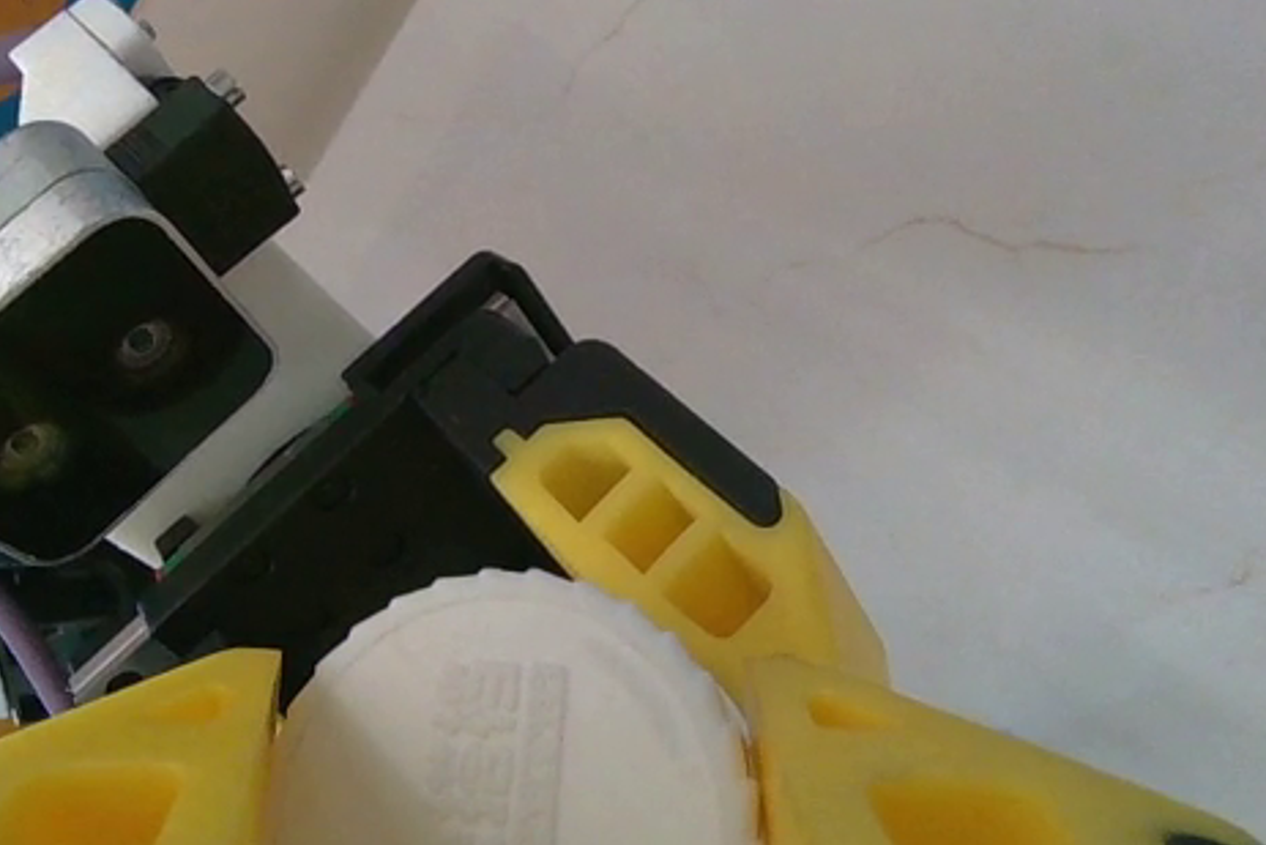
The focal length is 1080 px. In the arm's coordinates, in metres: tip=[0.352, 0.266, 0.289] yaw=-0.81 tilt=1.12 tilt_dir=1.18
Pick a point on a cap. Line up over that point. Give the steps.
Cap: pixel (518, 819)
Going straight down, the gripper lands at: (521, 709)
Error right in the picture ≈ 0.008 m
Error up in the picture ≈ -0.009 m
Picture right, in the arm's axes = (cos(yaw), sin(yaw)) = (cos(-0.81), sin(-0.81)) = (0.689, -0.724)
Picture up, in the arm's axes = (-sin(yaw), cos(yaw)) = (0.724, 0.689)
Move = error right × picture right + error up × picture up = 0.008 × (0.689, -0.724) + (-0.009) × (0.724, 0.689) = (-0.001, -0.012) m
Target = tip + move = (0.352, 0.266) + (-0.001, -0.012) = (0.351, 0.254) m
Length of the move = √((-0.001)² + (-0.012)²) = 0.012 m
Lined up before moving (within 0.02 m)? 0.012 < 0.02, so yes
